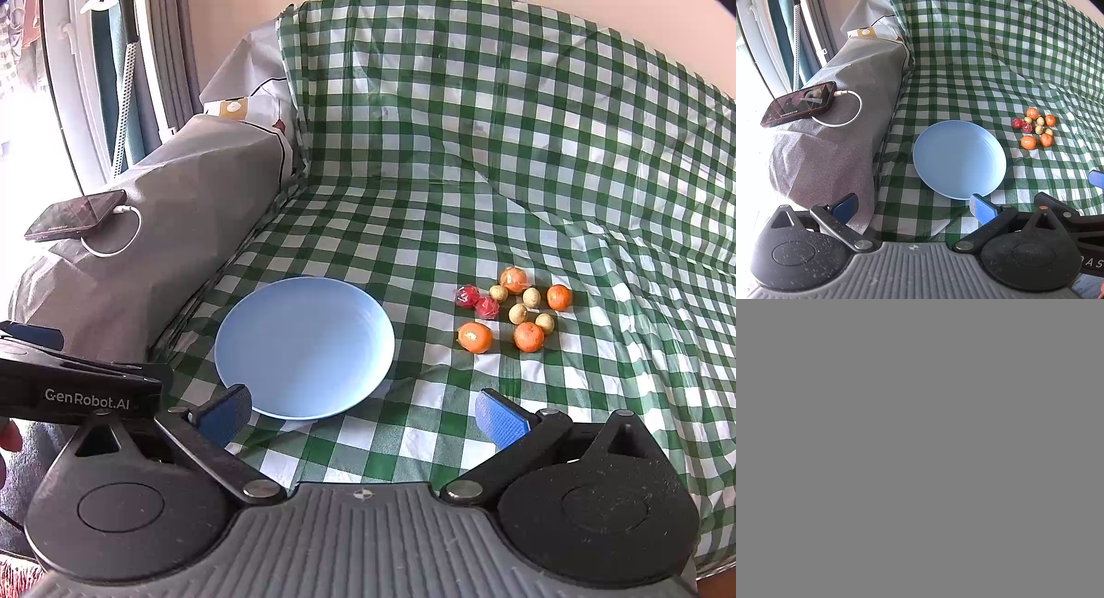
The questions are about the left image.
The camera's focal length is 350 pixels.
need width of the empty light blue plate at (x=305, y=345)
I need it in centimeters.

~19.2cm

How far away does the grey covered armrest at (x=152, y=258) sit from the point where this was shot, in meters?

~0.322m

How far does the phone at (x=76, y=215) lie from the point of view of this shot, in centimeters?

~27.9cm

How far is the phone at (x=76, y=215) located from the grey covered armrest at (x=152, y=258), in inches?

~4.7in

